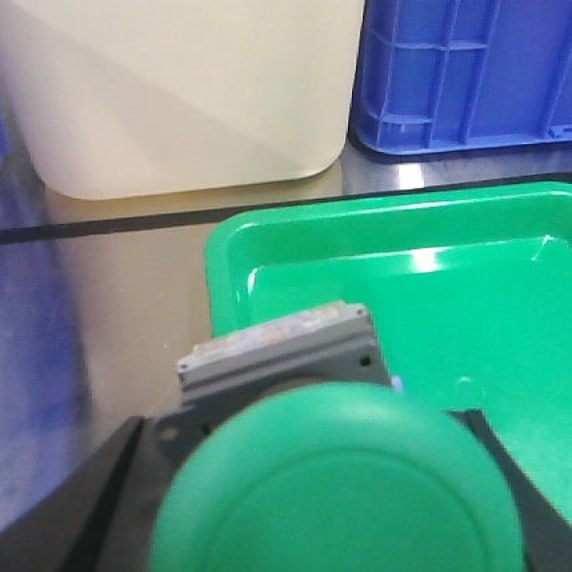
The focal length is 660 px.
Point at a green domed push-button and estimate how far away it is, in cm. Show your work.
Pixel: (342, 512)
Opposite edges: (160, 511), (515, 511)
Size in pixels = 515 - 160 = 355 px
Physical size ≈ 4.0 cm
Distance = focal length · physical size / size in pixels = 660 · 4.0 / 355 = 7.4 cm
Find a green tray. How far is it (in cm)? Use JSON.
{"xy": [523, 306], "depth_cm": 39.4}
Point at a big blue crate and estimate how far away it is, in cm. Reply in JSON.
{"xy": [458, 74], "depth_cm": 46.6}
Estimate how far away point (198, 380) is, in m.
0.113
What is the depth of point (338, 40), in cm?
41.1
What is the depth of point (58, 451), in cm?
32.1
